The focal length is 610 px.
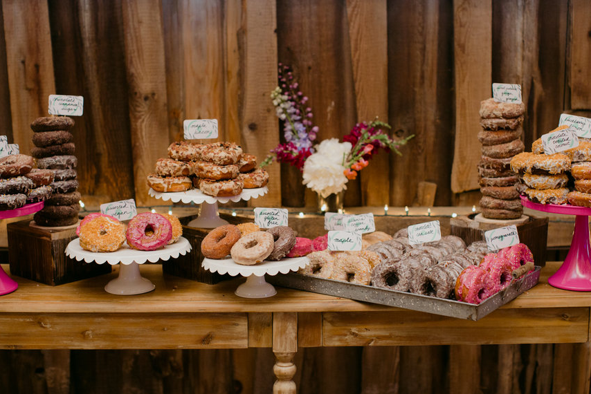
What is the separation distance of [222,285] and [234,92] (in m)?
1.07

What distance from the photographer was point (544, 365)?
3173 mm

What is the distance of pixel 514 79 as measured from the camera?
9.77 feet

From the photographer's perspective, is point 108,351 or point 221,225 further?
point 108,351

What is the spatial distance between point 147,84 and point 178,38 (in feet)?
0.89

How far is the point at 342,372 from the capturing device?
318 centimetres

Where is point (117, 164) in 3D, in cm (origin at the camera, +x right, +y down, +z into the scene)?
(-89, -16, 303)

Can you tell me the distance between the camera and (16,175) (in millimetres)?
2079

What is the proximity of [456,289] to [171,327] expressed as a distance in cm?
99

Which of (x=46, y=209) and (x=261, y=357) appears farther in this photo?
(x=261, y=357)

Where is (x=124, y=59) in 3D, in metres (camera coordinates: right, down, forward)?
(-0.83, -0.67, 2.94)

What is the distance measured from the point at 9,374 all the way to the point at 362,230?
6.83ft

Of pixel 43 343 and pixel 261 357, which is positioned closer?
pixel 43 343

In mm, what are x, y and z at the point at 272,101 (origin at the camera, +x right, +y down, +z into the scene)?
(-113, -466, 2955)

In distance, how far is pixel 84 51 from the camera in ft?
9.62

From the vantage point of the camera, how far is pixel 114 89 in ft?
9.75

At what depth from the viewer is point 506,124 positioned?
2.33 metres

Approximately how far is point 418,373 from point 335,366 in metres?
0.44

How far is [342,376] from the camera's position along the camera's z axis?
3.19 m

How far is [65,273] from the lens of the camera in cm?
231

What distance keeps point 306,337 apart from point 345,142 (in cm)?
101
